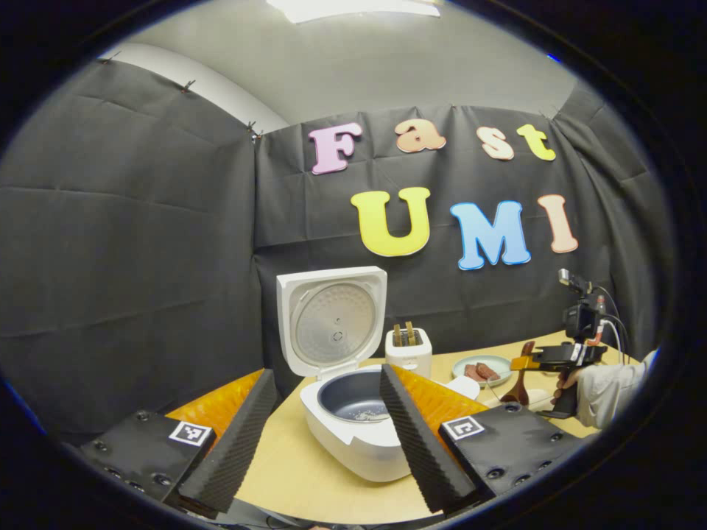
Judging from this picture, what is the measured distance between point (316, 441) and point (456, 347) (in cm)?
75.7

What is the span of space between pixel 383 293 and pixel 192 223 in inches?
31.48

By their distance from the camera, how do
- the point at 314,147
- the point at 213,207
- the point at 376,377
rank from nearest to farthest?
the point at 376,377, the point at 213,207, the point at 314,147

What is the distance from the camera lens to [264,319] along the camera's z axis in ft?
3.603

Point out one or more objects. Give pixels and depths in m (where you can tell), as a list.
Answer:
- spoon (518, 394)
- white rice cooker (356, 442): 0.233 m
- sleeve (611, 375)

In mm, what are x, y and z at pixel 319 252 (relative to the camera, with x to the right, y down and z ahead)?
(-158, -68, 1079)

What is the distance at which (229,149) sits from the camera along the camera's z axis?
1022 millimetres

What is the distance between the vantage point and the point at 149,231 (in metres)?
0.578

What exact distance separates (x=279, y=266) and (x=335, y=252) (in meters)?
0.294

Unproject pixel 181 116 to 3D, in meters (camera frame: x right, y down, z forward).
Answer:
(-0.777, -0.831, 0.672)

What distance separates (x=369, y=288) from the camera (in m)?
0.534

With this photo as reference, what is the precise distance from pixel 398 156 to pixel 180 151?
1029 millimetres

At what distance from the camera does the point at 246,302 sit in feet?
3.325

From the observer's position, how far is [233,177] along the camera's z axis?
3.417 feet

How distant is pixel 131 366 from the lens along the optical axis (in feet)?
1.356

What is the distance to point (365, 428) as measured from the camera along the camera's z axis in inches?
11.57

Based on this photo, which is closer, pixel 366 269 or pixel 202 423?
pixel 202 423

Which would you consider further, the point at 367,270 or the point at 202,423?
the point at 367,270
